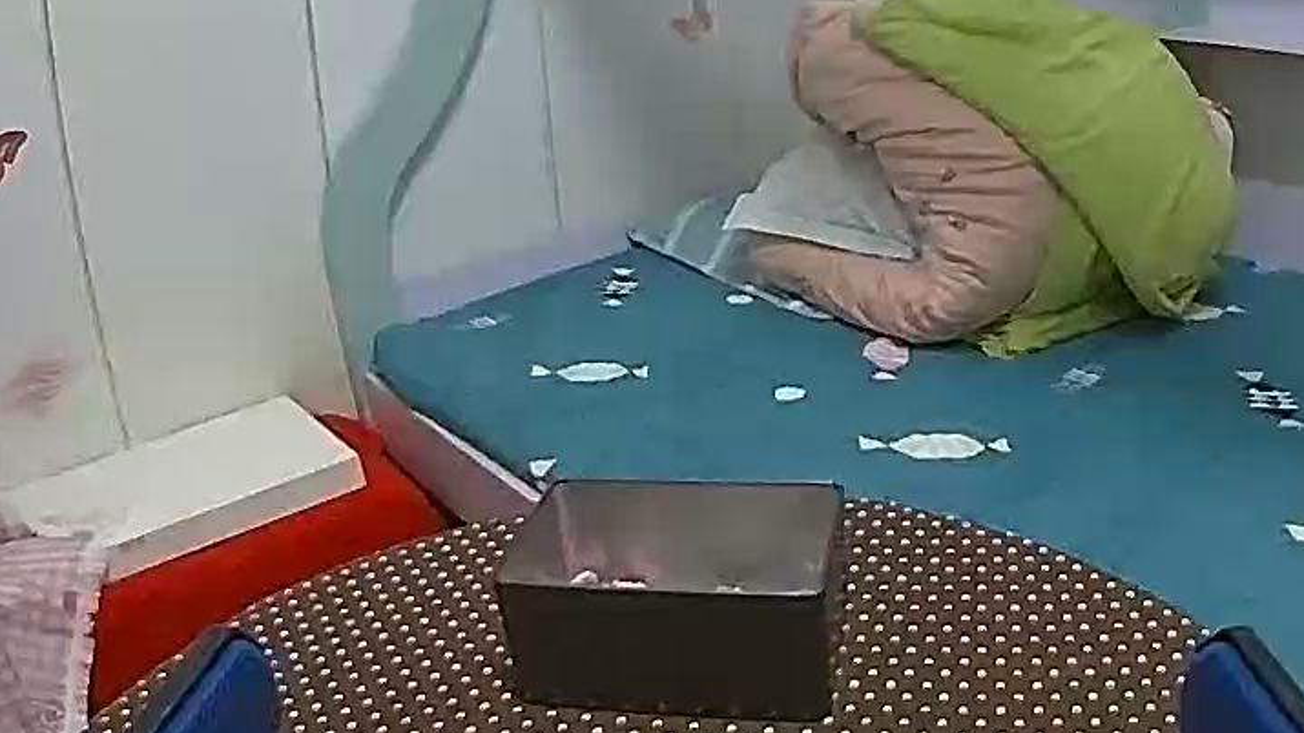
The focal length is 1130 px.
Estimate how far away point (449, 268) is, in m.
1.800
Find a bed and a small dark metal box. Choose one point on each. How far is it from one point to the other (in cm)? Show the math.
Bed: at (1186, 451), depth ~ 120.1 cm
Small dark metal box: at (668, 595), depth ~ 45.1 cm
Gap in the image plane ~ 54.8 cm
Depth gap = 120.1 - 45.1 = 75.0 cm
Distance = sqrt(gap in the image plane**2 + depth gap**2) = sqrt(54.8**2 + 75.0**2) = 92.9 cm
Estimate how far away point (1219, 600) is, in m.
0.937
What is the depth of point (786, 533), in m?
0.522
